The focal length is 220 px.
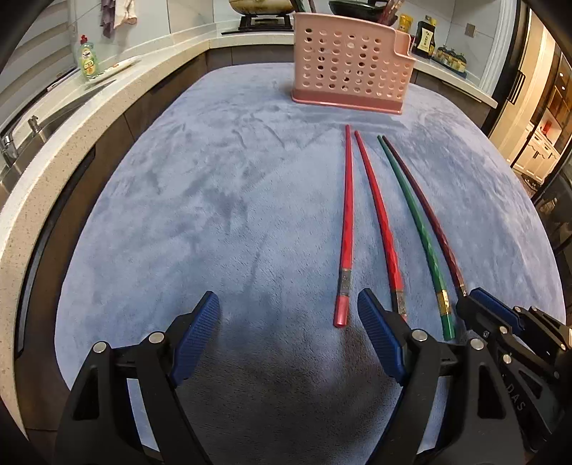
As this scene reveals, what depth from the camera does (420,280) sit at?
14.3cm

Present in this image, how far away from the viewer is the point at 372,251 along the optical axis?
0.157 meters

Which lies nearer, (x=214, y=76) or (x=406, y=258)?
(x=406, y=258)

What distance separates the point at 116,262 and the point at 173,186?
91 millimetres

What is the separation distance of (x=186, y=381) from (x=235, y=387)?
32 mm

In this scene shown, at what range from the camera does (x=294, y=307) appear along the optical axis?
5.29 inches

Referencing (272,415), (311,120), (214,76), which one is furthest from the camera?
(214,76)

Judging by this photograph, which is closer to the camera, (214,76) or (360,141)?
(360,141)

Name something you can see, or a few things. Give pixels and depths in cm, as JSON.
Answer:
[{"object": "cloth", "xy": [222, 200], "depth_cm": 18.0}, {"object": "worktop", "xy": [159, 67], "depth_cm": 30.6}]

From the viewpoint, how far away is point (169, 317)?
0.126 metres

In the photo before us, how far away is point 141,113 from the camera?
1.029ft

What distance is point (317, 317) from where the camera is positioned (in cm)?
13.1

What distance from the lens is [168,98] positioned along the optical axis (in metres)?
0.400

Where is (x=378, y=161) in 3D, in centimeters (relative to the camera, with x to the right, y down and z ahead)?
(10.0, -7.7, 21.6)

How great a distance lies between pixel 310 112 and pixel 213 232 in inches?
8.43

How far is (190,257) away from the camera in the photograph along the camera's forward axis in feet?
0.494

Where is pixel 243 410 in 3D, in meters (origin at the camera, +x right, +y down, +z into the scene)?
(-0.025, 0.105, 0.097)

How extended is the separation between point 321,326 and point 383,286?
5.3cm
